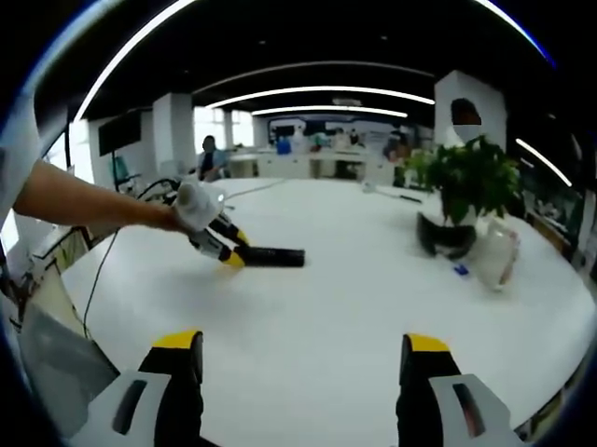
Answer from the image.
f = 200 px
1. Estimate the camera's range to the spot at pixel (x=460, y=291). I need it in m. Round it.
Close to 0.29 m.
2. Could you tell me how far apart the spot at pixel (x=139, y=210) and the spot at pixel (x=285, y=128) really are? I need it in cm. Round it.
Somewhere around 476 cm.
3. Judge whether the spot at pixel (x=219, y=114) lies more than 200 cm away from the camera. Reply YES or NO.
YES
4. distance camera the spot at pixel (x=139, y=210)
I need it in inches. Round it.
Somewhere near 9 in.
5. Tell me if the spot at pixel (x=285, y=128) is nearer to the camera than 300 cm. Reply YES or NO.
NO
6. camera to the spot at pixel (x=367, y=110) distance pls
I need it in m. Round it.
3.67 m, roughly.
